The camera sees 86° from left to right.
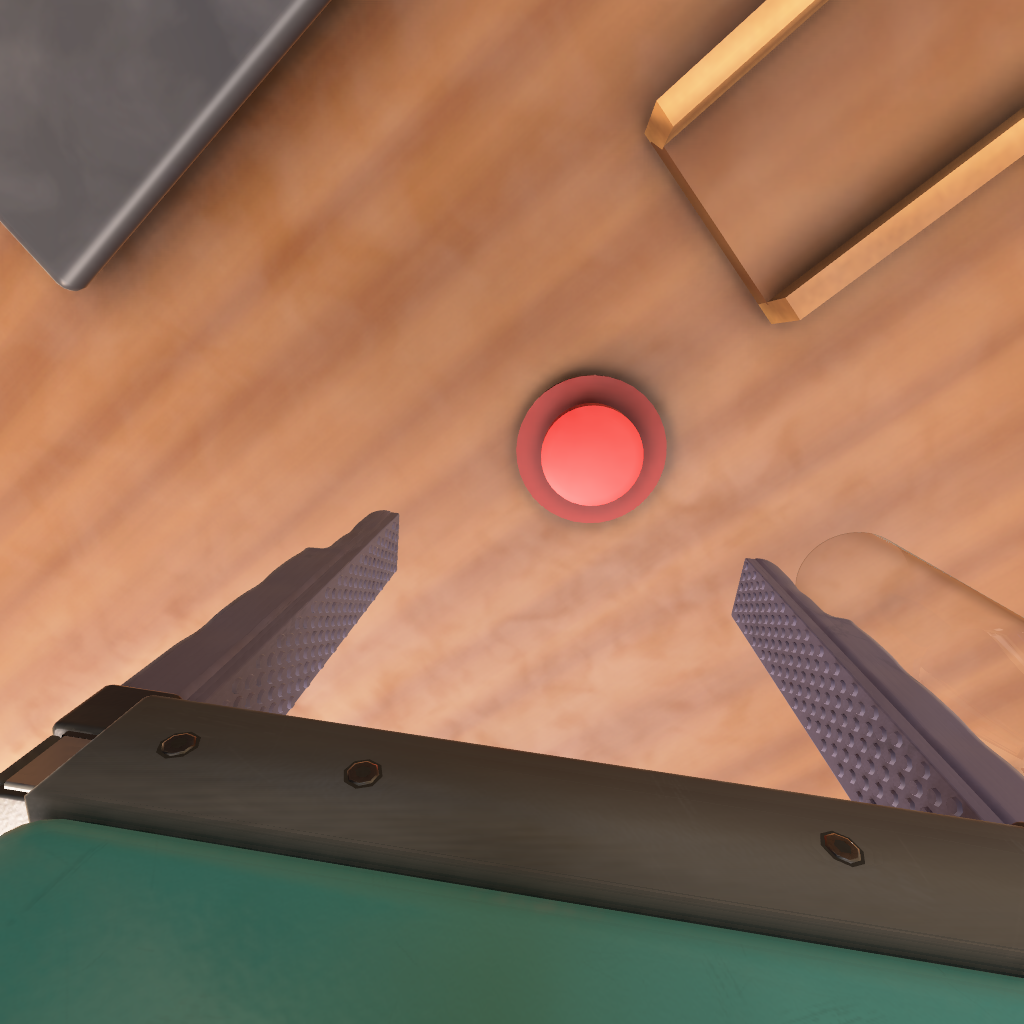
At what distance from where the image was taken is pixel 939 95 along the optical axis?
0.764 feet

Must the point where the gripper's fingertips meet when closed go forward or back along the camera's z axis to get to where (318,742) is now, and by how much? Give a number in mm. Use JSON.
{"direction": "back", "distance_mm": 134}

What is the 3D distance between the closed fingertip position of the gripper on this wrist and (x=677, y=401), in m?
0.133

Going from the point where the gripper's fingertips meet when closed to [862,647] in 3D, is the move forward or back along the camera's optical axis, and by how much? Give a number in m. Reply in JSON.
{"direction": "back", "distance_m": 0.068}

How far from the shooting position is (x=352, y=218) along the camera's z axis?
0.279m

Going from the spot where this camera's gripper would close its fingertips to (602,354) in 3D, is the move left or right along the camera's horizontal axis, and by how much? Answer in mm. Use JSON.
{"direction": "right", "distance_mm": 28}

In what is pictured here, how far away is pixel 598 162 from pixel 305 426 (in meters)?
0.206

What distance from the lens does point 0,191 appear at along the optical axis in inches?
10.31

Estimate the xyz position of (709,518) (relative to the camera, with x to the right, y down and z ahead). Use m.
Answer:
(0.111, 0.004, 0.306)

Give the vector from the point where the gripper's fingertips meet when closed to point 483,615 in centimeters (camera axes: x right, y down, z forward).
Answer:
(-3.8, 4.4, 13.0)

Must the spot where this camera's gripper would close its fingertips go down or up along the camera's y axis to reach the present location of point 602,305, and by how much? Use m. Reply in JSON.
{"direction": "up", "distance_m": 0.126}

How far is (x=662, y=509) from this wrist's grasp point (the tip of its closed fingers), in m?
0.122

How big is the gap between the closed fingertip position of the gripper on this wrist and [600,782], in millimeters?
137

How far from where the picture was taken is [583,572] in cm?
32.2

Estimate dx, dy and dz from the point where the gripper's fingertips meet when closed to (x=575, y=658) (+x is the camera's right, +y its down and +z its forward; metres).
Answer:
(0.019, 0.072, 0.132)

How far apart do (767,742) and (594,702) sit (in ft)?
0.366

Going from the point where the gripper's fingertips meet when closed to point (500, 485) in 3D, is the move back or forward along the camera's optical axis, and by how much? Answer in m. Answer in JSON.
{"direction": "forward", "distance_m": 0.105}

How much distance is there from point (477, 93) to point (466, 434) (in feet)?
0.534

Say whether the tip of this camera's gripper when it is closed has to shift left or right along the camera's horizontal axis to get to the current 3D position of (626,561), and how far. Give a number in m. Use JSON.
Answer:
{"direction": "right", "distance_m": 0.047}

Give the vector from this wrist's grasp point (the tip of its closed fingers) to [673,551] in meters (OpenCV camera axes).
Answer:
(0.073, 0.003, 0.107)
